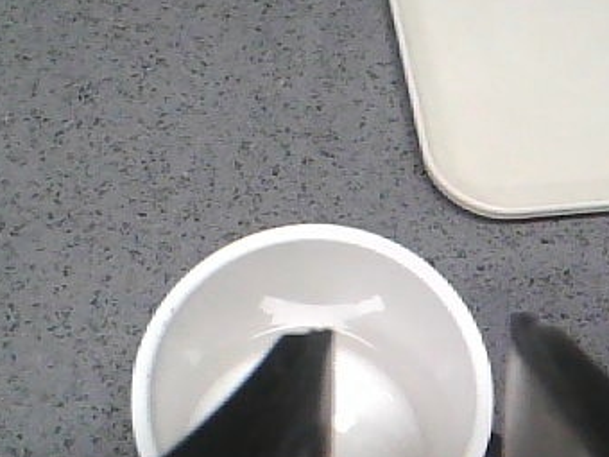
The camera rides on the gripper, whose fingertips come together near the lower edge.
Input: The white mug at (412, 391) closer than 40 cm to the fingertips?
Output: Yes.
